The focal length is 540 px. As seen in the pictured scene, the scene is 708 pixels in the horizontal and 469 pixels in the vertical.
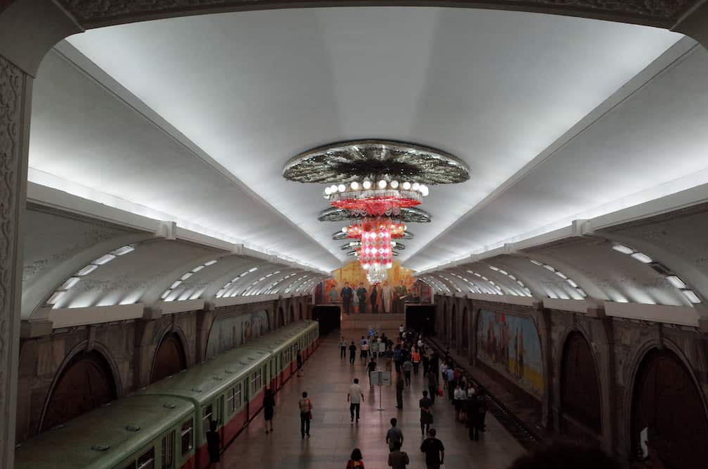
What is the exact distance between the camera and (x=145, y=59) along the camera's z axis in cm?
473

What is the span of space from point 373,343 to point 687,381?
17.9m

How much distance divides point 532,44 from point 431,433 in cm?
669

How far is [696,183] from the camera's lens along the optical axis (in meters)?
5.28

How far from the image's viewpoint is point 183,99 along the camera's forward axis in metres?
5.65

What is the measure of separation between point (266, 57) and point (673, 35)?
3.45 meters

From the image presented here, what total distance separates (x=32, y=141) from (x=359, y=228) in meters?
8.11

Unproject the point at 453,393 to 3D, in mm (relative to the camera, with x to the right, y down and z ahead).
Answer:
(2866, 4543, 15666)

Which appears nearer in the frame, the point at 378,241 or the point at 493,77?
the point at 493,77

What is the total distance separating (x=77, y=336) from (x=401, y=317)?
34.4 meters

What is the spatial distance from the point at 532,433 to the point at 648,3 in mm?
12097

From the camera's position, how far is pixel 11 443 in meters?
2.72

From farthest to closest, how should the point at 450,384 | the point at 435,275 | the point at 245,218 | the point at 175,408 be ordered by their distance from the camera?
the point at 435,275 > the point at 450,384 > the point at 245,218 > the point at 175,408

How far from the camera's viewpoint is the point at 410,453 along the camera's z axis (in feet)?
36.6

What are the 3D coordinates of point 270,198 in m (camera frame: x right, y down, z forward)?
(-1.70, -0.75, 11.23)

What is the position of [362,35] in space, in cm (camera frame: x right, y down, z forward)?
(8, -181, 489)

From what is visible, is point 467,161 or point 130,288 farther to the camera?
point 130,288

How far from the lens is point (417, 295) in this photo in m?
41.8

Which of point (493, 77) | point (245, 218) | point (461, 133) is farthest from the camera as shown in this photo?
point (245, 218)

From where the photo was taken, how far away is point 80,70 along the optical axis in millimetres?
3724

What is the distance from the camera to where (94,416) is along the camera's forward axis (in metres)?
8.32

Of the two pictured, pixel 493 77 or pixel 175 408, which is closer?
pixel 493 77

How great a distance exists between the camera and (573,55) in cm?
457
